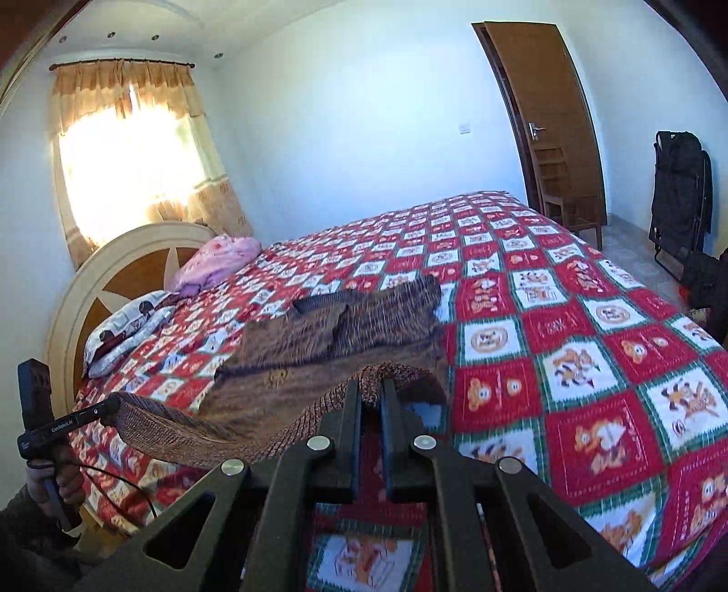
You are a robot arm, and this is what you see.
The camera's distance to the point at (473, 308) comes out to four hundred twenty-one millimetres.
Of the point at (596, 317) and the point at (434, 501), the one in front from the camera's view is the point at (434, 501).
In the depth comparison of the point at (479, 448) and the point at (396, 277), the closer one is the point at (479, 448).
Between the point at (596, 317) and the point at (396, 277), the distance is four hundred thirty-seven millimetres.
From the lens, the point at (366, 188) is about two thousand three hundred thirty-four millimetres away.
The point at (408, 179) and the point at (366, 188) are three hundred eighty-two millimetres apart.
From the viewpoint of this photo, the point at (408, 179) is two thousand two hundred eighteen millimetres away.
